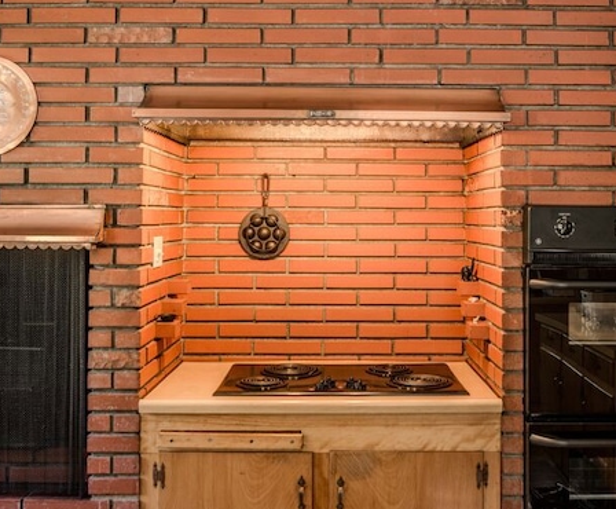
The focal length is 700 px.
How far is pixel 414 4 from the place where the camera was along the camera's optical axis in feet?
9.14

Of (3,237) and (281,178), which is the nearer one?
(3,237)

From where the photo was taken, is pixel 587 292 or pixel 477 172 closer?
pixel 587 292

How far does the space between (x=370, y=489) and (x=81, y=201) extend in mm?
1584

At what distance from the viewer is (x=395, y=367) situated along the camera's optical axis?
10.5 ft

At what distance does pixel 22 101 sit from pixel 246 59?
2.93 feet

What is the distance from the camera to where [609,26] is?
9.13 feet

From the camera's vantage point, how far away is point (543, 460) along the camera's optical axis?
2.66 meters

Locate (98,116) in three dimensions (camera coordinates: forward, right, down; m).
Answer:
(2.74, -0.83, -0.54)

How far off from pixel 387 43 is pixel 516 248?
96 cm

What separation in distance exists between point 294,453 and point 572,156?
5.21 feet

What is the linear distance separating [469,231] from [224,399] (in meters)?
1.45

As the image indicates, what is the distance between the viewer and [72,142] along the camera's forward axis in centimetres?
274

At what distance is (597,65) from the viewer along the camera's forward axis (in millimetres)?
2775

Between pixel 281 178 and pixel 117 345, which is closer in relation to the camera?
pixel 117 345

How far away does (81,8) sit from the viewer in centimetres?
276

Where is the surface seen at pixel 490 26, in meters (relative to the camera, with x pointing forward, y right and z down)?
(2.78, 0.72, -0.90)

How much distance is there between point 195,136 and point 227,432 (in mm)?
1425

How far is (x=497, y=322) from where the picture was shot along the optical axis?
2.82 metres

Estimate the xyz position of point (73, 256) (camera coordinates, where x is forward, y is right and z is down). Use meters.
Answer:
(2.75, -0.93, 0.01)

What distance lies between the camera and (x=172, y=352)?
10.7 feet
